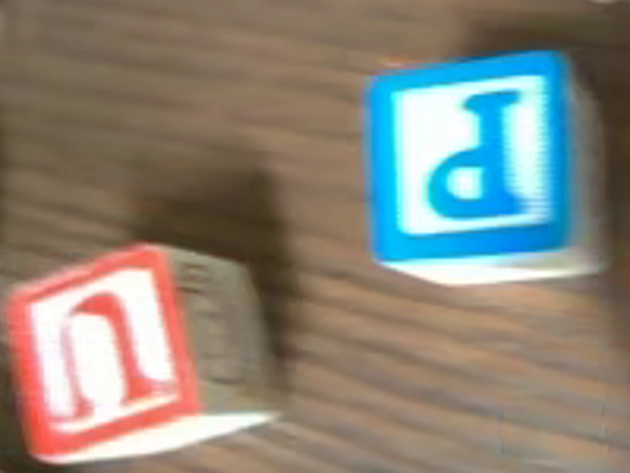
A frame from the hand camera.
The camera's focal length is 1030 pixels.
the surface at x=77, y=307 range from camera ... 178 mm.
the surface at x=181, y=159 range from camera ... 210 mm.
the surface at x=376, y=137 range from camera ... 160 mm.
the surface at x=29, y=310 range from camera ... 182 mm.
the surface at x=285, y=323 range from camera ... 195 mm.
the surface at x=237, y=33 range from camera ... 208 mm.
